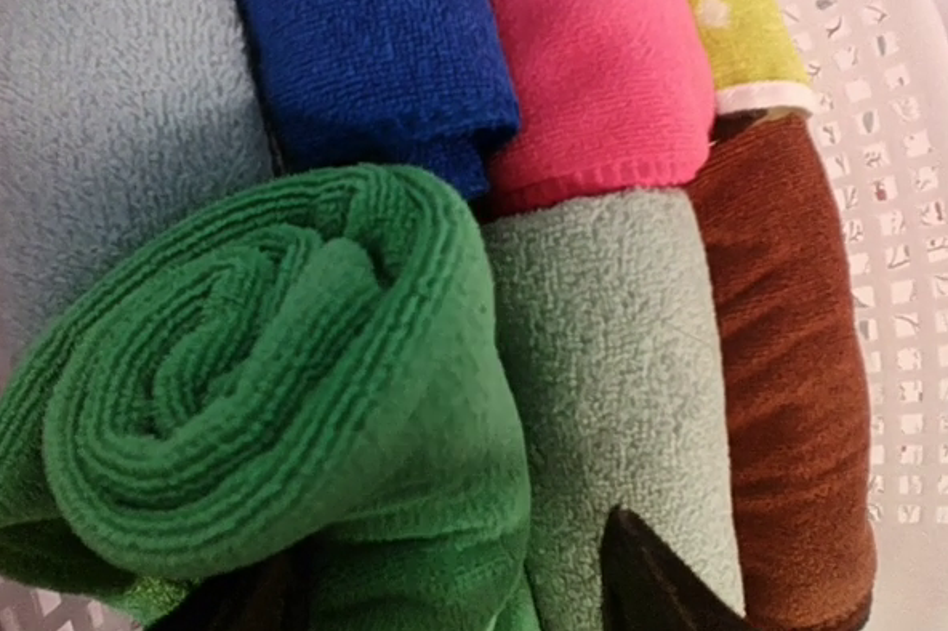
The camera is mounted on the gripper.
**Question:** Turning the photo upside down by flipping it top to bottom, on which side would the pale grey roll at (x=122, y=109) appear, left or right?
**Answer:** left

**Question:** For a grab at the centre of this view, which way should the robot correct to get the pale grey roll, left or right?
**Answer:** left

